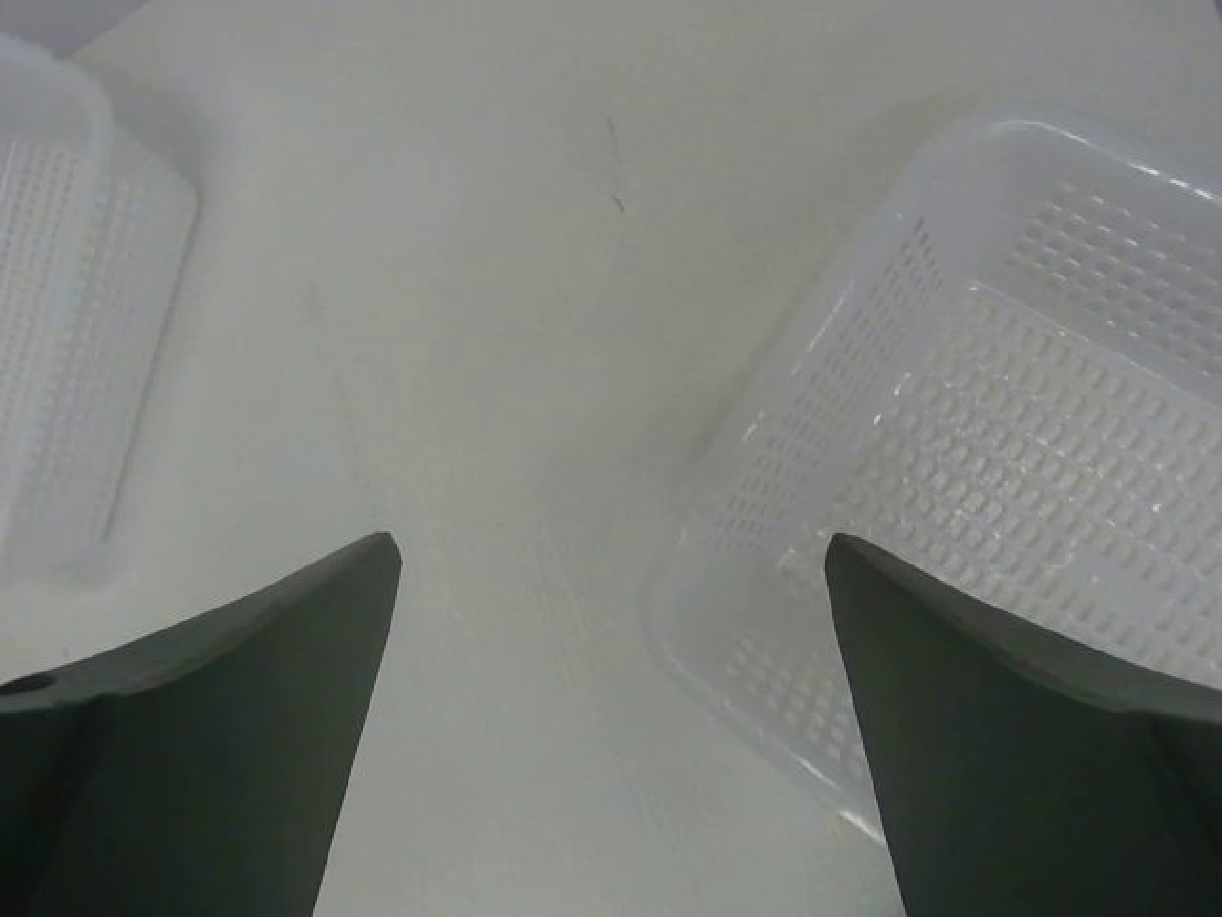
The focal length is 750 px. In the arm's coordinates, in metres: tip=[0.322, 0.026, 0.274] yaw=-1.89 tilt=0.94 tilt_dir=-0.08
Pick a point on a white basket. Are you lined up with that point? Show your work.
White basket: at (96, 214)
Where the gripper would land if it went straight down: (757, 502)
Offset right in the picture ~ -0.371 m
Offset up in the picture ~ 0.164 m
Picture right, in the arm's axes = (cos(yaw), sin(yaw)) = (cos(-1.89), sin(-1.89)) = (-0.314, -0.949)
Picture up, in the arm's axes = (-sin(yaw), cos(yaw)) = (0.949, -0.314)
Move = offset right * picture right + offset up * picture up = -0.371 * (-0.314, -0.949) + 0.164 * (0.949, -0.314) = (0.272, 0.301) m
New position = tip + move = (0.322, 0.026) + (0.272, 0.301) = (0.594, 0.327) m
Distance to move = sqrt(0.272**2 + 0.301**2) = 0.406 m
Lined up (within 0.02 m)? 0.406 >= 0.02, so no
